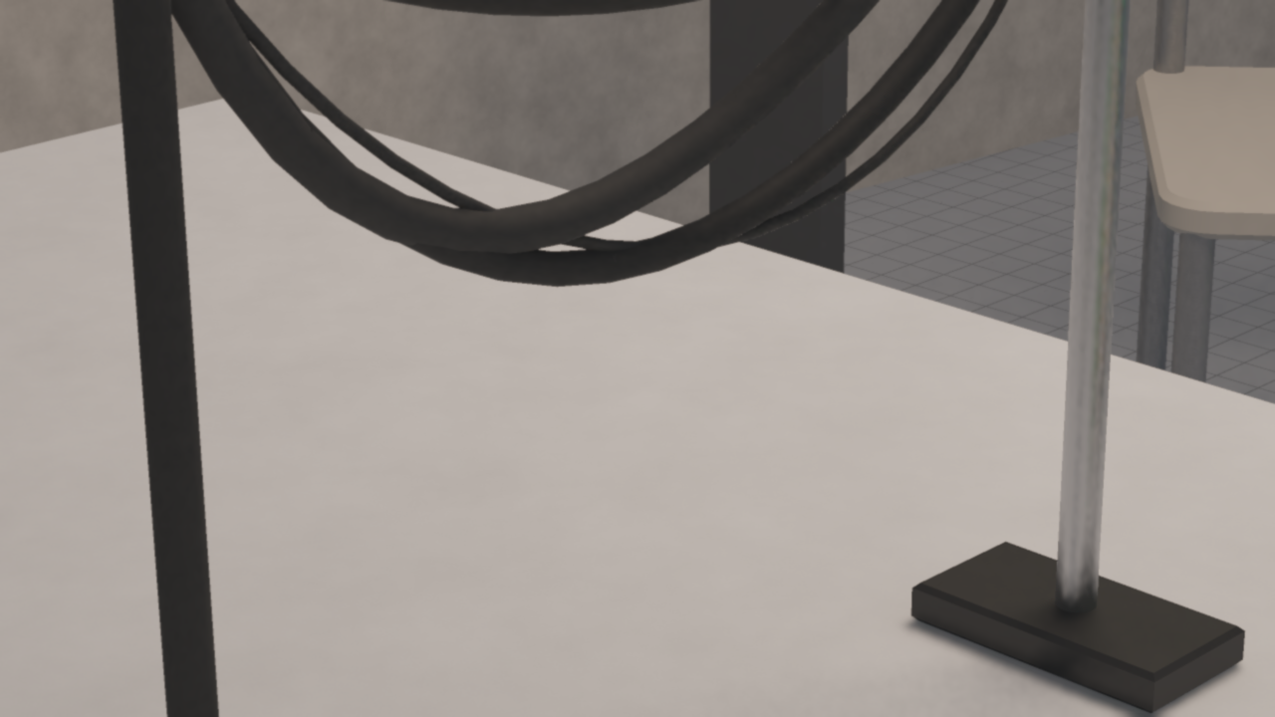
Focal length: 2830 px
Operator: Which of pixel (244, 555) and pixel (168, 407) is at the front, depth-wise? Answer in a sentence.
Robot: Comparing pixel (244, 555) and pixel (168, 407), the smaller distance from the camera belongs to pixel (168, 407).
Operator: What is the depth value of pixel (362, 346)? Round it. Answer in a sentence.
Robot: Pixel (362, 346) has a depth from the camera of 126 centimetres.
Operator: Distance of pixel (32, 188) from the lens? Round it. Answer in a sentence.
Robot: Looking through the camera, pixel (32, 188) is about 149 centimetres away.
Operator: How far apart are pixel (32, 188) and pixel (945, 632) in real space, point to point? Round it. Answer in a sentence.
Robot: The direct distance between pixel (32, 188) and pixel (945, 632) works out to 68 centimetres.
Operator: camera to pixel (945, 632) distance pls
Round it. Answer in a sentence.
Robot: Pixel (945, 632) sits 99 centimetres from the camera.
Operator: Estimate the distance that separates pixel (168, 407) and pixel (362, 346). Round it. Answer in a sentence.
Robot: A string stretched from pixel (168, 407) to pixel (362, 346) would measure 60 centimetres.
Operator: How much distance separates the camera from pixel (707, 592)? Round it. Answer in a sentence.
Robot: Seen from the camera, pixel (707, 592) lies at a depth of 102 centimetres.
